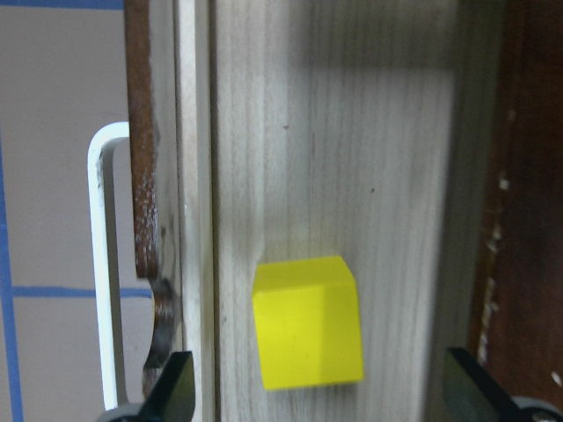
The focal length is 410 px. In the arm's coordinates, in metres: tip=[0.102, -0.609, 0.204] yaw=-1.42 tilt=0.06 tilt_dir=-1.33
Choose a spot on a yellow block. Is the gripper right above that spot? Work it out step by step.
Yellow block: pixel (303, 299)
Spot straight below the gripper: (307, 329)
Offset right in the image ≈ -0.001 m
Offset up in the image ≈ 0.014 m
Image right, in the arm's axes = (cos(yaw), sin(yaw)) = (cos(-1.42), sin(-1.42)) = (0.150, -0.989)
Image up, in the arm's axes = (-sin(yaw), cos(yaw)) = (0.989, 0.150)
Move = offset right × image right + offset up × image up = -0.001 × (0.150, -0.989) + 0.014 × (0.989, 0.150) = (0.014, 0.003) m
Target = tip + move = (0.102, -0.609) + (0.014, 0.003) = (0.116, -0.606) m
Length of the move = √(0.014² + 0.003²) = 0.014 m
Lined up (within 0.02 m)? 0.014 < 0.02, so yes
